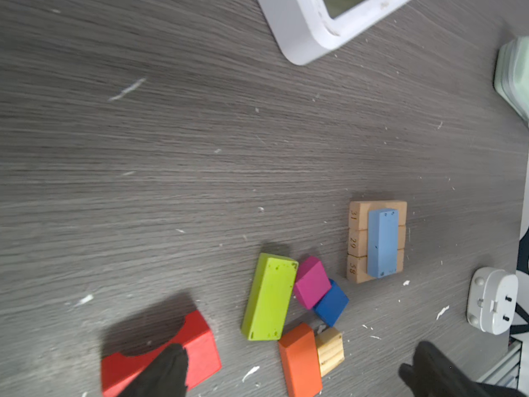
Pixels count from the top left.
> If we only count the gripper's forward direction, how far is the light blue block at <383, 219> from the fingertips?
16.7 cm.
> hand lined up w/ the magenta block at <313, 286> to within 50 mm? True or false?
False.
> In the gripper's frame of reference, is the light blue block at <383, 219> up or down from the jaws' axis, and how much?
4.8 cm down.
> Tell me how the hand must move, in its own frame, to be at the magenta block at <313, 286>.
1.7 cm right, then 8.3 cm down, then 12.3 cm forward.
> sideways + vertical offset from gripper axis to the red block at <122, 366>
9.7 cm left, then 6.3 cm down.
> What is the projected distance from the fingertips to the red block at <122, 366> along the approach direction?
4.2 cm.
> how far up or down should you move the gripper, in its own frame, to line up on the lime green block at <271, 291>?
6.9 cm down.
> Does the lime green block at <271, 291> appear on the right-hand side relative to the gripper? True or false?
False.
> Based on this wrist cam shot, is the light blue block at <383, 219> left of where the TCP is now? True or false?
False.
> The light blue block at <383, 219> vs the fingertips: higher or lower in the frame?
Higher.
